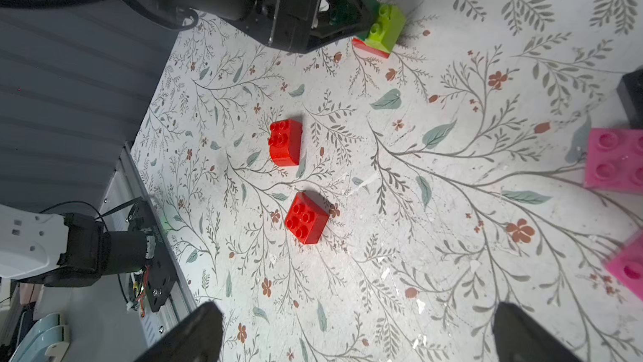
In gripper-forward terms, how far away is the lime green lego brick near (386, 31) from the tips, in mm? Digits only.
200
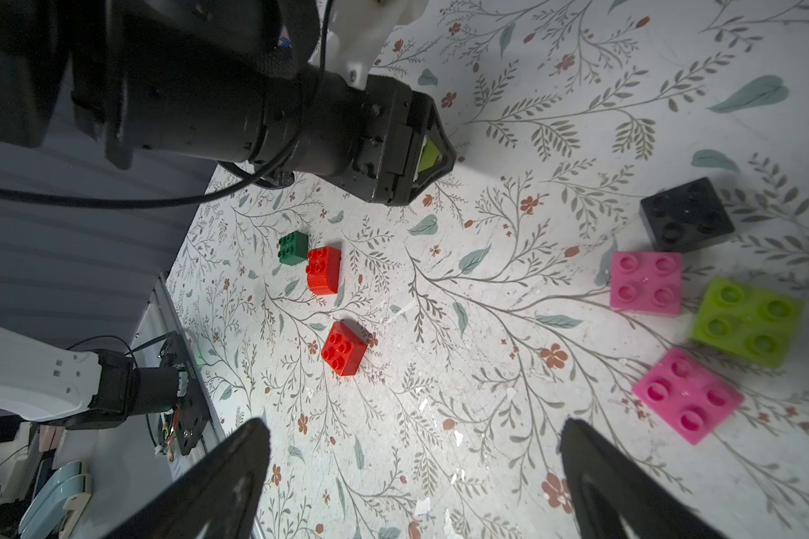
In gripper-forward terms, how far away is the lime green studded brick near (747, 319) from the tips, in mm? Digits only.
57
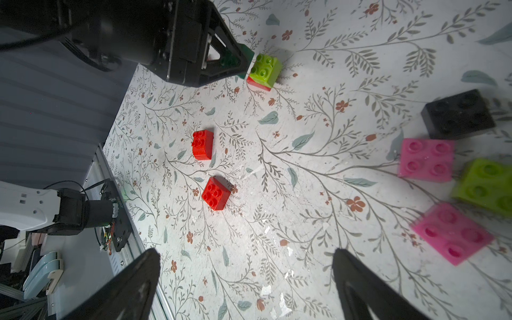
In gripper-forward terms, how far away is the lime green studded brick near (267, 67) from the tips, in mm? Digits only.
201
